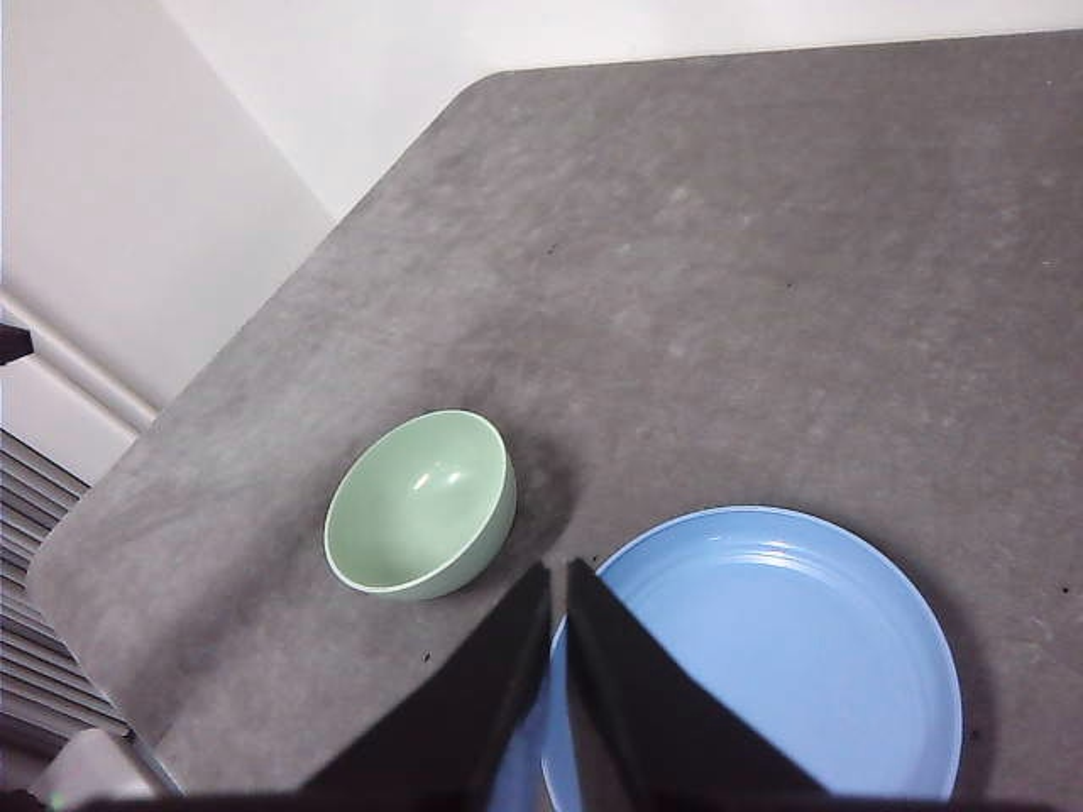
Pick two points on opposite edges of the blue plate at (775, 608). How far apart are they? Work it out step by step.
Real size ~ 17.1 cm
Opposite edges: (671, 521), (958, 756)
Size in pixels = sqrt((958 - 671)**2 + (756 - 521)**2) = 371 px
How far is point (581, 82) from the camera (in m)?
0.865
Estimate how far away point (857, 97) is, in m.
0.637
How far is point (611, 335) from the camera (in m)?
0.587
